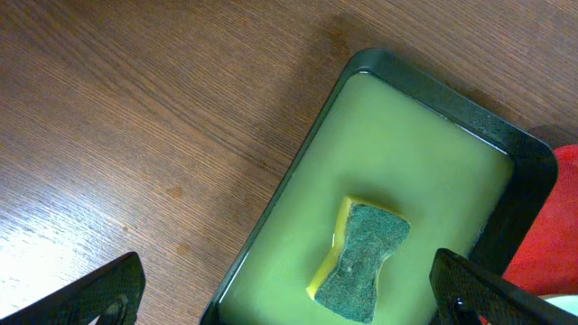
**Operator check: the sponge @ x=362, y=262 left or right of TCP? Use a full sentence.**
Relative to the gripper, the sponge @ x=362, y=262 is on the right.

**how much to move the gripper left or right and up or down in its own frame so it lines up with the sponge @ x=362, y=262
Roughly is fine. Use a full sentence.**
To line the gripper up with the sponge @ x=362, y=262 in its own frame, it should move 60 millimetres right and 105 millimetres down.

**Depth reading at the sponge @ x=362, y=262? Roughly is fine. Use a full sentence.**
From where the picture was taken, the sponge @ x=362, y=262 is about 238 millimetres away.

